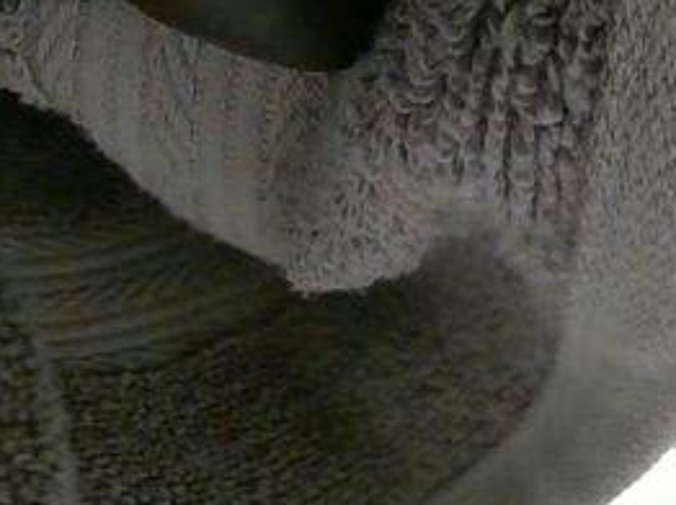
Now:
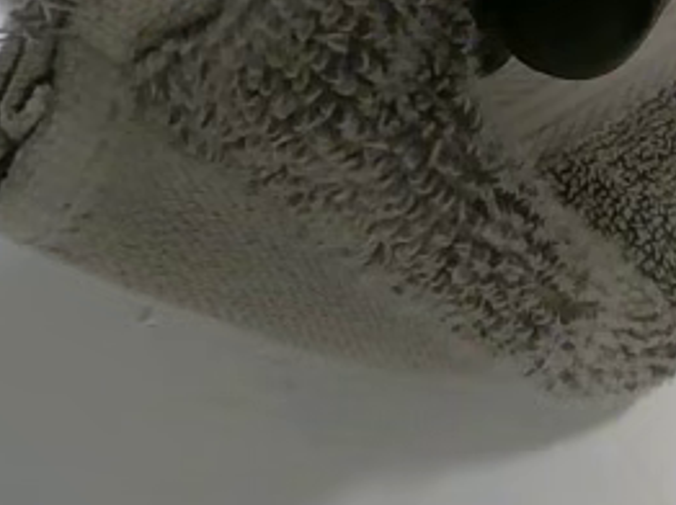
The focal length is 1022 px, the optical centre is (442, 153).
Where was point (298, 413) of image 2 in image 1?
out of view
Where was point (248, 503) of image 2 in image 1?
out of view
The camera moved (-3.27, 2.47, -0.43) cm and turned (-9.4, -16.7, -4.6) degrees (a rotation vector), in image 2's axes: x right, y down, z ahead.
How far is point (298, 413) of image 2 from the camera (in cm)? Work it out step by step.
Match in image 1: out of view, so can't triangulate
Estimated depth: about 16.4 cm
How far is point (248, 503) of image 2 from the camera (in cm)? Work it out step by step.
Match in image 1: out of view, so can't triangulate
Estimated depth: about 15.4 cm
